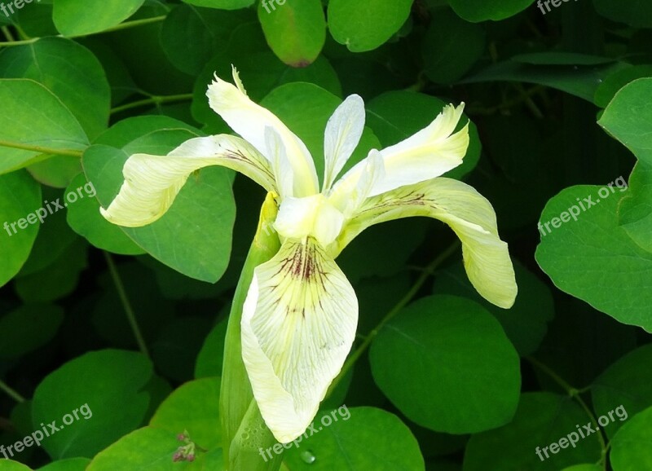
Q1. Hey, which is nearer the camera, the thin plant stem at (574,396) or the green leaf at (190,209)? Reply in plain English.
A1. Of the thin plant stem at (574,396) and the green leaf at (190,209), nearest the camera position is the green leaf.

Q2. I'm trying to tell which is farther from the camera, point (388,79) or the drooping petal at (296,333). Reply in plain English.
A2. For point (388,79) versus the drooping petal at (296,333), the deeper object is point (388,79).

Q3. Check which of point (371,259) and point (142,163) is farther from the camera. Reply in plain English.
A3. Comparing how far point (371,259) and point (142,163) are from the camera, the farther is point (371,259).

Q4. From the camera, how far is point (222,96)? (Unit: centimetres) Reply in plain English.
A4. Point (222,96) has a depth from the camera of 27.8 cm.

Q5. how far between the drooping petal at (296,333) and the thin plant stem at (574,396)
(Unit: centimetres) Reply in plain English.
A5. From the drooping petal at (296,333) to the thin plant stem at (574,396) it is 13.8 cm.

